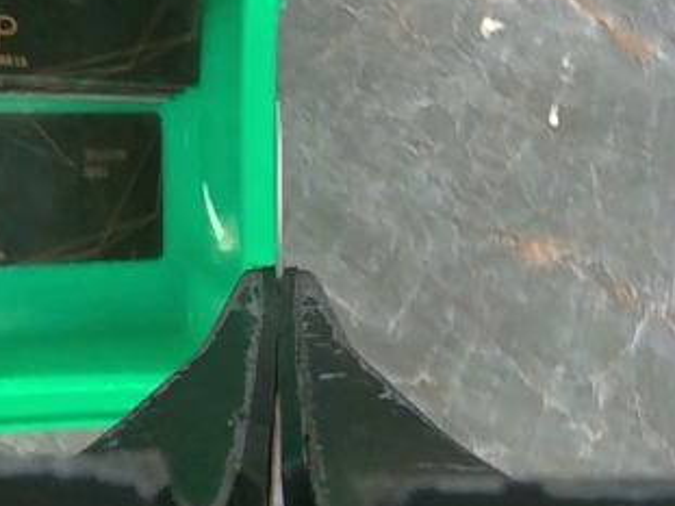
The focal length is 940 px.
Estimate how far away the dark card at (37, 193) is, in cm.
33.3
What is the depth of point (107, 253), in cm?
33.6
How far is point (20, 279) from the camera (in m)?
0.33
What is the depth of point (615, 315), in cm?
40.5
